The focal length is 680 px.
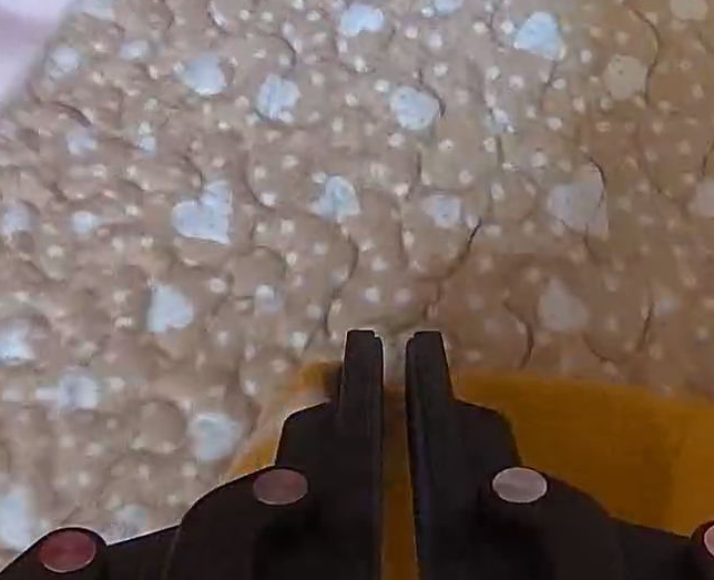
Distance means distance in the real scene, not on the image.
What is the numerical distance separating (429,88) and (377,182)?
0.031 meters

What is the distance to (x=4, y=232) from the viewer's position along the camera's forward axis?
192mm

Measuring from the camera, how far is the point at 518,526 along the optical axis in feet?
0.251

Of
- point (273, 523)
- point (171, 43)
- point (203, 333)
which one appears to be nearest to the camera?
point (273, 523)

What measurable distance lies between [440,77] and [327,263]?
6.1 centimetres

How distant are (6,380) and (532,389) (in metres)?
0.140

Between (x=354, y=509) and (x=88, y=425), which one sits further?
(x=88, y=425)

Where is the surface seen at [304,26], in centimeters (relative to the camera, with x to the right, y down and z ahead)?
(-1.7, -8.0, 19.6)

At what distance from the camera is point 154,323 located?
17.4cm

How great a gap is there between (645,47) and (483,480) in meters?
0.138

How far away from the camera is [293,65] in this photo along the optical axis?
0.192 m

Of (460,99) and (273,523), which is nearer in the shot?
(273,523)

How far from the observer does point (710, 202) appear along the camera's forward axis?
0.499 feet

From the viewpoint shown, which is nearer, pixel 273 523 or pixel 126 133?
pixel 273 523

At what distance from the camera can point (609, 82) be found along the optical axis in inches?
6.62

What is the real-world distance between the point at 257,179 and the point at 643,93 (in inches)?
4.22

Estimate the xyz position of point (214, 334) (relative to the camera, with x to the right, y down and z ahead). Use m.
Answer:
(-0.036, 0.012, 0.170)

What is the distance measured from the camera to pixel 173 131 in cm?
19.3

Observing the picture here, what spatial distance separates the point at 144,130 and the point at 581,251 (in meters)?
0.131

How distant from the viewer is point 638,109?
16.4 cm

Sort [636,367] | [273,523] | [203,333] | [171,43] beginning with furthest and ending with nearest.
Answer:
[171,43] > [203,333] > [636,367] > [273,523]

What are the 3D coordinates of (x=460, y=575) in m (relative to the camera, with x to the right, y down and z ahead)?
(0.012, 0.034, 0.074)

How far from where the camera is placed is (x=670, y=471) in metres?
0.126
